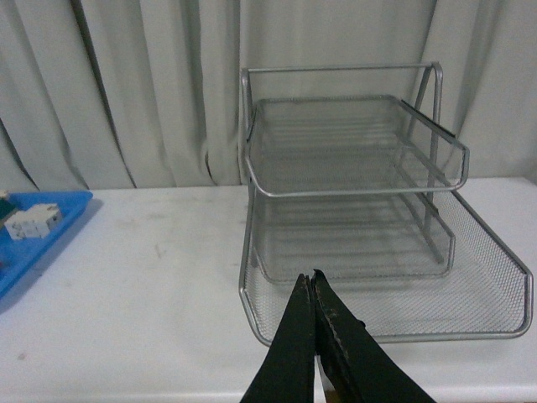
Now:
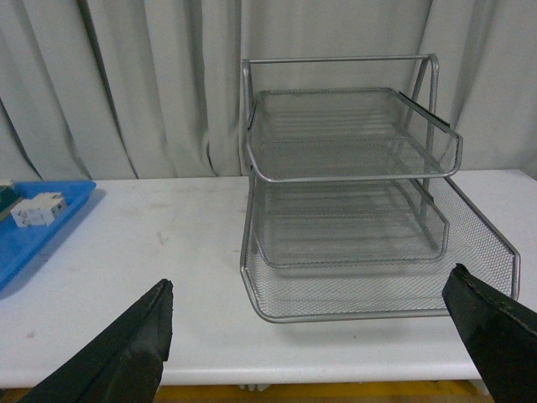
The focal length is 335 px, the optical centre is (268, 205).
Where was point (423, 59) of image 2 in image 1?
[426, 67]
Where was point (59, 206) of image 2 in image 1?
[54, 218]
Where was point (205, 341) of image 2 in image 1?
[202, 362]
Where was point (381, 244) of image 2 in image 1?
[384, 257]
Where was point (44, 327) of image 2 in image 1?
[36, 347]
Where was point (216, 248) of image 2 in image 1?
[215, 261]
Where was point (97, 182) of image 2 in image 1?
[94, 192]
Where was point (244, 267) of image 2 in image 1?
[243, 288]
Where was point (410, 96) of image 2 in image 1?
[413, 104]
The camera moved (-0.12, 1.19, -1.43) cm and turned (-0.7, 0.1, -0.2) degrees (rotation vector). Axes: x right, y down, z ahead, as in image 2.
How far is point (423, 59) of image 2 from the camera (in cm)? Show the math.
Match in image 1: (426, 67)
Lens distortion: small
With the camera's turn undone = (426, 67) rotated by (0.7, -0.1, 0.2) degrees = (427, 63)
Shift in x = 427 − 423 = 4 px, too small to triangulate
Depth by eye ≈ 50.1 cm
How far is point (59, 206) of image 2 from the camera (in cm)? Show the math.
Match in image 1: (54, 218)
Lens distortion: small
With the camera's turn undone = (54, 218) rotated by (0.7, -0.1, 0.2) degrees = (53, 213)
Shift in y = 213 − 206 = 7 px, too small to triangulate
Depth by eye ≈ 60.4 cm
